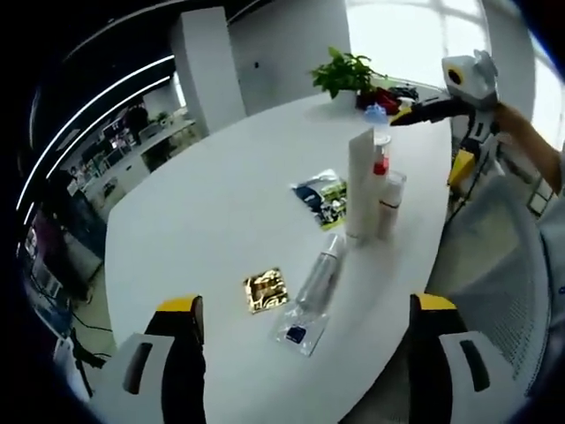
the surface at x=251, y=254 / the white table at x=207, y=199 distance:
24.5 centimetres
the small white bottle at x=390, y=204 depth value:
23.9 centimetres
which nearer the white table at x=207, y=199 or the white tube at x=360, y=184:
The white tube
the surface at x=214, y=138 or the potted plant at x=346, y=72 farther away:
The surface at x=214, y=138
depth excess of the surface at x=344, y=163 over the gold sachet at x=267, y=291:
21.8 centimetres
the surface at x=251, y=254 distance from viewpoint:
31.8 centimetres
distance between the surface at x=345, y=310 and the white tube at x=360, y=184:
16.7 centimetres
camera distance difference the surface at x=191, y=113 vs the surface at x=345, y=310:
190.5 centimetres
